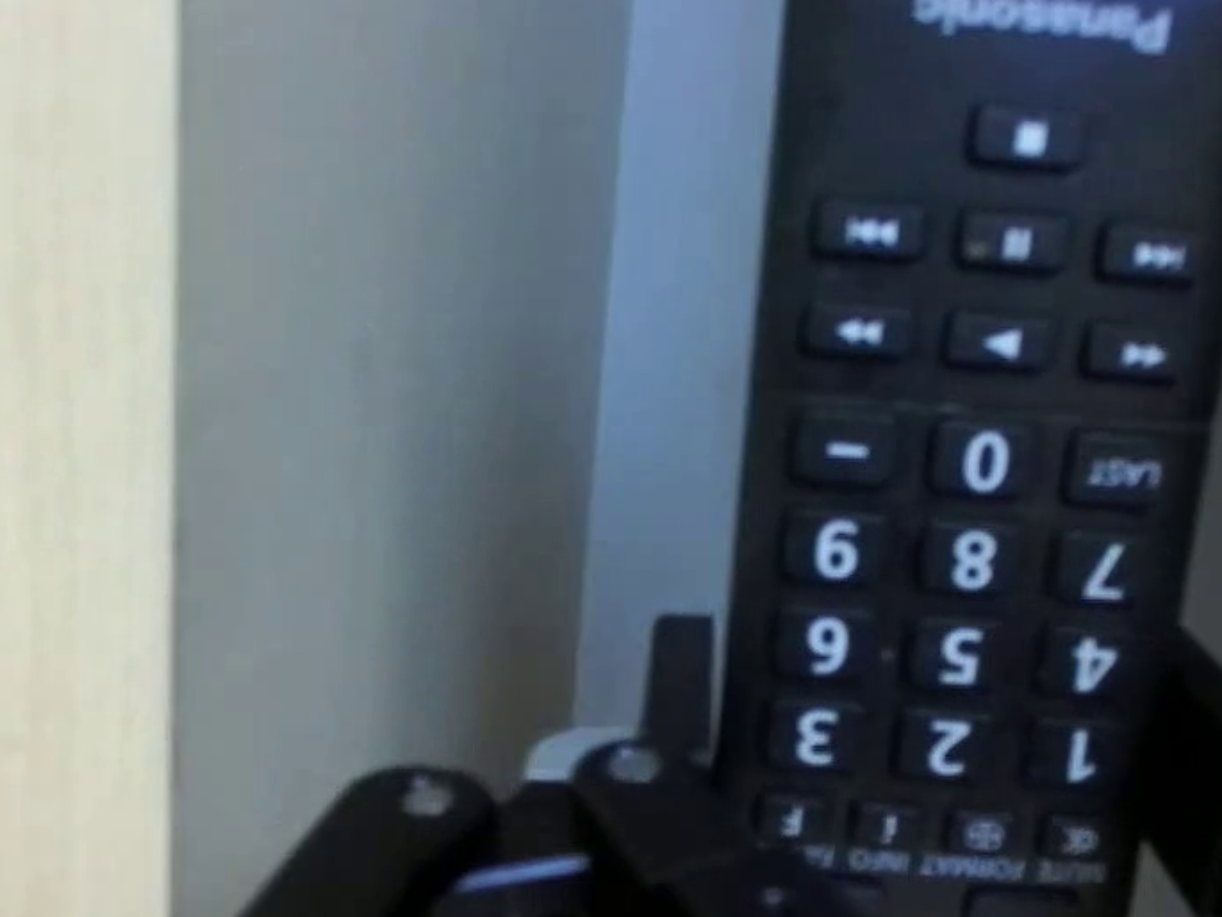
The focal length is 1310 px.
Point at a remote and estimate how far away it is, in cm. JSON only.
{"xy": [1003, 395], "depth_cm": 13.9}
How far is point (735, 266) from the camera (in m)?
0.29
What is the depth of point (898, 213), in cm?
13.5
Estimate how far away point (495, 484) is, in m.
0.24
